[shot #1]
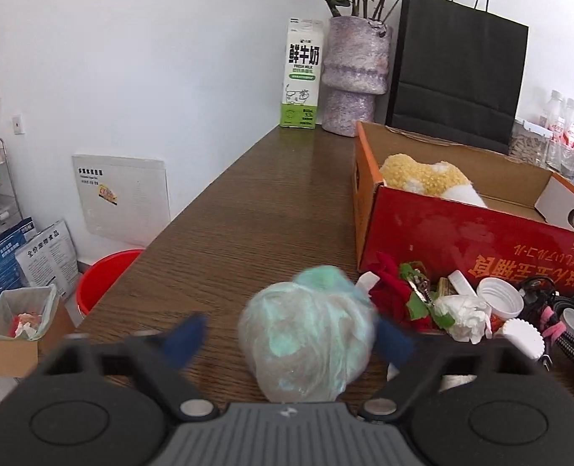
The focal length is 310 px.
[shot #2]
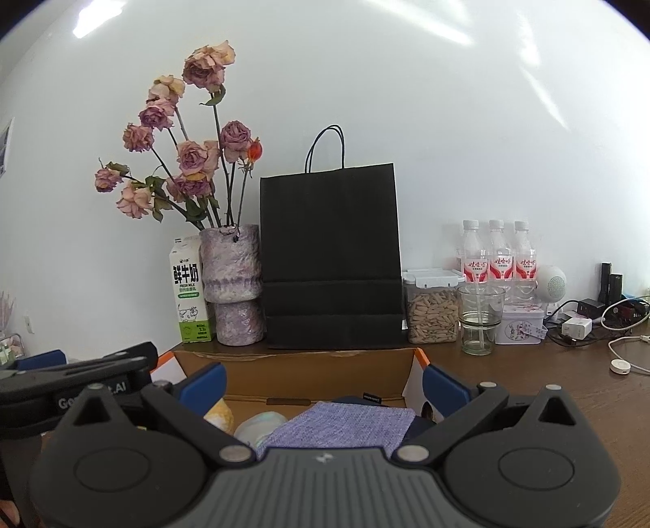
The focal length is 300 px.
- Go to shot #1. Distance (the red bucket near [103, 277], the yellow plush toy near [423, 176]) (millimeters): 985
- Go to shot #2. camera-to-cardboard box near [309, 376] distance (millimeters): 364
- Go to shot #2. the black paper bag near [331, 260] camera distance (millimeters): 532
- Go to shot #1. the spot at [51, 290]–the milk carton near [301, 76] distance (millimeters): 840
